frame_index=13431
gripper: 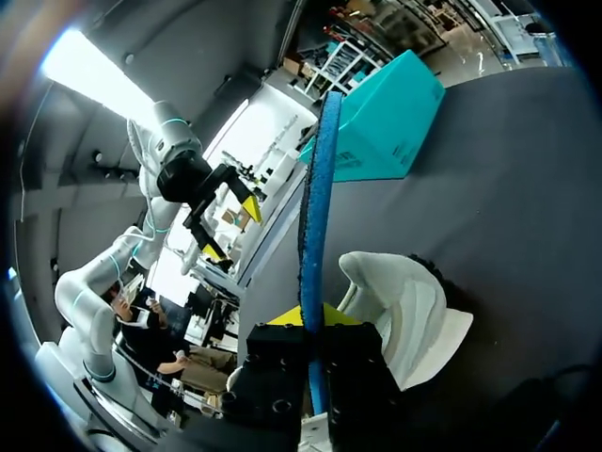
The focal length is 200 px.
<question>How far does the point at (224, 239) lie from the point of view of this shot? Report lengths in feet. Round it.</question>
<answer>about 14 feet</answer>
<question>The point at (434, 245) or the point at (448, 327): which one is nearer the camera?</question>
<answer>the point at (448, 327)</answer>
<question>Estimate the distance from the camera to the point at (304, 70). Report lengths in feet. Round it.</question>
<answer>about 11 feet</answer>
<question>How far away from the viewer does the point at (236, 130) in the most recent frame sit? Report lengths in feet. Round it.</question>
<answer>about 13 feet</answer>
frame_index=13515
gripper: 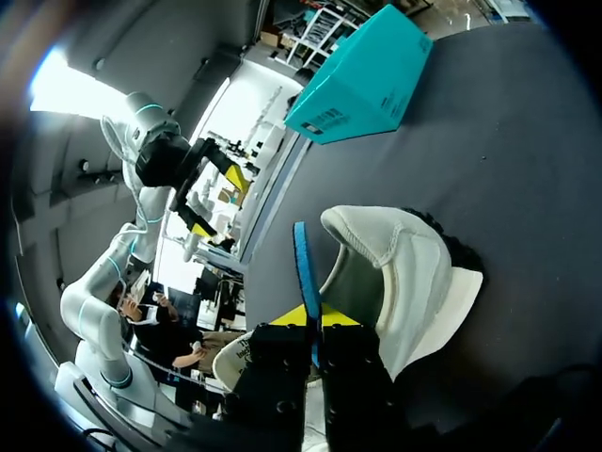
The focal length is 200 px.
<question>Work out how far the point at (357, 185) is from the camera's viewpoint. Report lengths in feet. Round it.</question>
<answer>about 1 foot</answer>
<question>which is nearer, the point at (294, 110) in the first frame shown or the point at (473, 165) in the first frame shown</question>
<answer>the point at (473, 165) in the first frame shown</answer>
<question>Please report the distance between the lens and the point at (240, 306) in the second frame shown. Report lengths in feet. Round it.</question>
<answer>about 14 feet</answer>
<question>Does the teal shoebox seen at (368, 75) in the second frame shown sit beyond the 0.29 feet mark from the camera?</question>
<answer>yes</answer>
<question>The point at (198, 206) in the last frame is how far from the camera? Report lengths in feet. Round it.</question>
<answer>about 4 feet</answer>
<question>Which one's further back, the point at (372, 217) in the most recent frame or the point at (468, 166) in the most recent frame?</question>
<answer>the point at (468, 166) in the most recent frame</answer>
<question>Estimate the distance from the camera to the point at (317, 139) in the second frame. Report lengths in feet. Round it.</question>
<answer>about 2 feet</answer>
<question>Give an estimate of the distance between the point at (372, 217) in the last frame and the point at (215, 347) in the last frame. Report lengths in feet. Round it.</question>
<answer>about 5 feet</answer>
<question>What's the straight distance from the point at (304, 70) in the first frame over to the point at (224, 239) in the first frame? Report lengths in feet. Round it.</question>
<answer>about 14 feet</answer>
